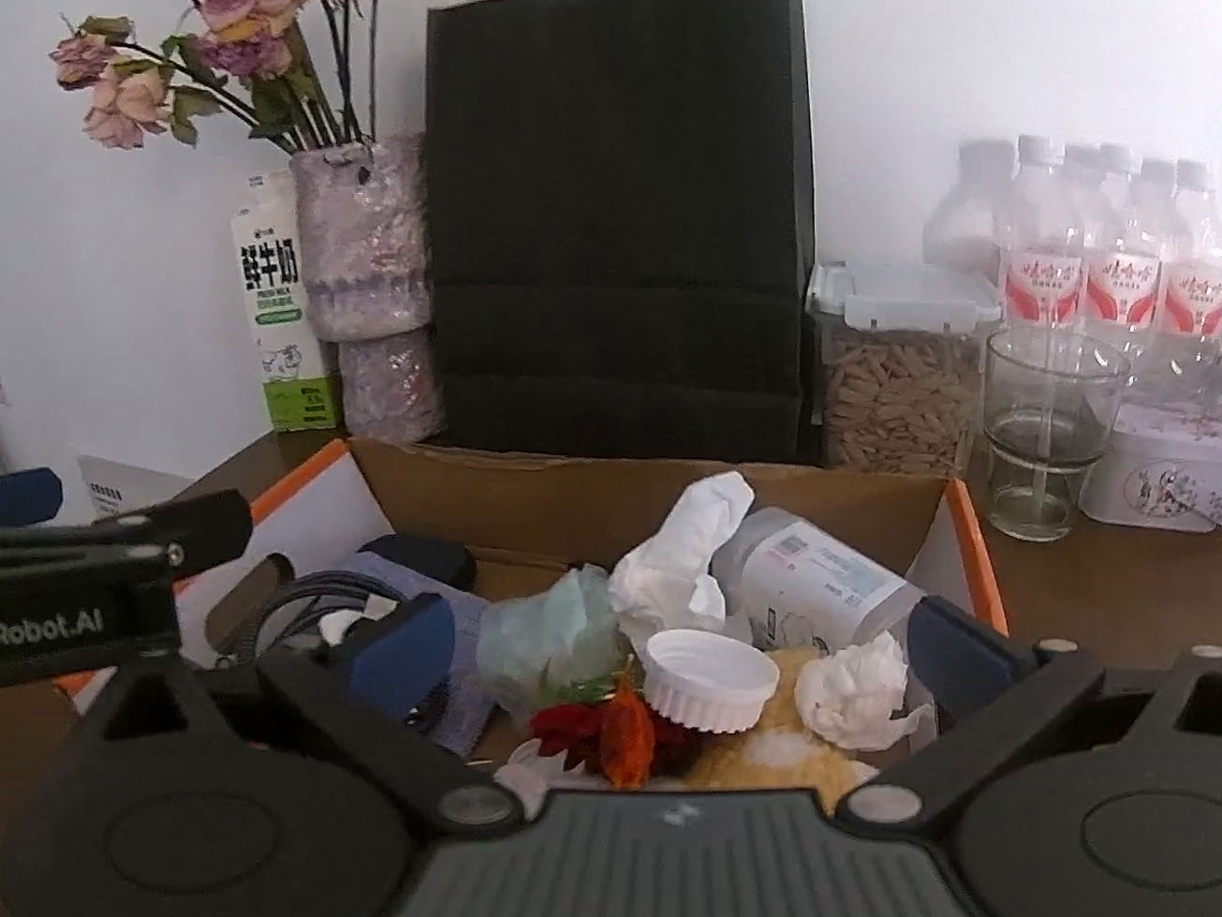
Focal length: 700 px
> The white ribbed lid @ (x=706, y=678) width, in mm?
Maybe 39 millimeters.
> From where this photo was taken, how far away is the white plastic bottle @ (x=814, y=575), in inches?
I'd say 10 inches.
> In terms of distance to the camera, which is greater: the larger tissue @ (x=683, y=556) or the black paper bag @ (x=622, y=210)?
That would be the black paper bag.
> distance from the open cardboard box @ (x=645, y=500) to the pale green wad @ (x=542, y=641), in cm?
They're about 11 centimeters apart.
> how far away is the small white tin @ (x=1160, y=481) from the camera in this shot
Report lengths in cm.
36 centimeters from the camera.
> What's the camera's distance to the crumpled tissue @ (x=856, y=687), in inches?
About 8 inches.
